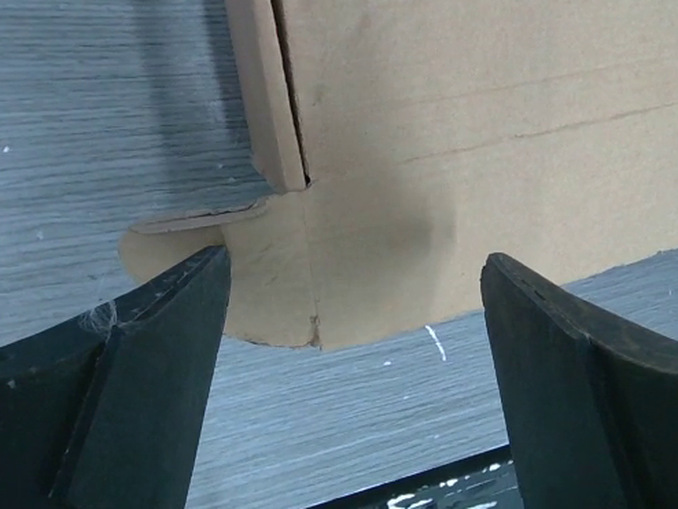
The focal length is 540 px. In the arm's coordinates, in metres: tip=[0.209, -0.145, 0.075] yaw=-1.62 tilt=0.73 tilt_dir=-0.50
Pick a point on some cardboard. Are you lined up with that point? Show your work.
Cardboard: at (537, 59)
Where the gripper would land if it went straight down: (345, 250)
Offset right in the picture ≈ 0.062 m
Offset up in the picture ≈ 0.054 m
Picture right, in the arm's axes = (cos(yaw), sin(yaw)) = (cos(-1.62), sin(-1.62)) = (-0.049, -0.999)
Picture up, in the arm's axes = (-sin(yaw), cos(yaw)) = (0.999, -0.049)
Move = offset right × picture right + offset up × picture up = 0.062 × (-0.049, -0.999) + 0.054 × (0.999, -0.049) = (0.051, -0.065) m
Goal = tip + move = (0.209, -0.145) + (0.051, -0.065) = (0.260, -0.210) m
Distance to move = √(0.051² + (-0.065)²) = 0.083 m
Lined up (within 0.02 m)? 0.083 ≥ 0.02, so no
